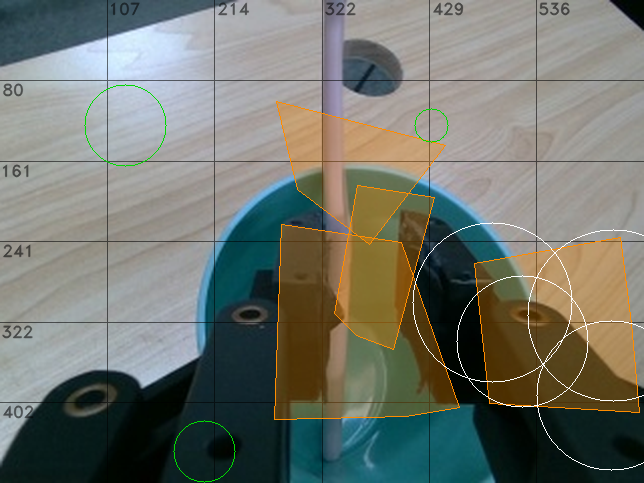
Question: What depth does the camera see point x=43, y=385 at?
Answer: It's 17.4 centimeters away.

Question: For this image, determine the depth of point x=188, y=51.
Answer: The camera is 26.5 centimeters from point x=188, y=51.

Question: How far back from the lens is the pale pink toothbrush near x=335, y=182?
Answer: 10.5 centimeters from the camera.

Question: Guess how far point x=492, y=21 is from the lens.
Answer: Close to 33.9 centimeters.

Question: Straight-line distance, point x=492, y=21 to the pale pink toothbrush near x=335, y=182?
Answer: About 31.0 centimeters apart.

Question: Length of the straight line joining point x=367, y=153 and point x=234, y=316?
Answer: approx 20.2 centimeters

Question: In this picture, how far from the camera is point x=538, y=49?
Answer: 33.5 centimeters from the camera.

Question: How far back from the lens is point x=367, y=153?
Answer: Maybe 25.9 centimeters.

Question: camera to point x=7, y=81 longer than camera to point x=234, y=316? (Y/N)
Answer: Y.

